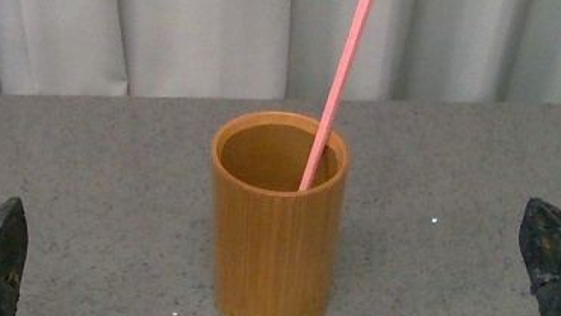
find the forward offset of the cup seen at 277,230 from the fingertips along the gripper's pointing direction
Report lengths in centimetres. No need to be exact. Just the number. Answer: 18
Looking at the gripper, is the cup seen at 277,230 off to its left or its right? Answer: right
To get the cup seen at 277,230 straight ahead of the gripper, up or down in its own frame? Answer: down
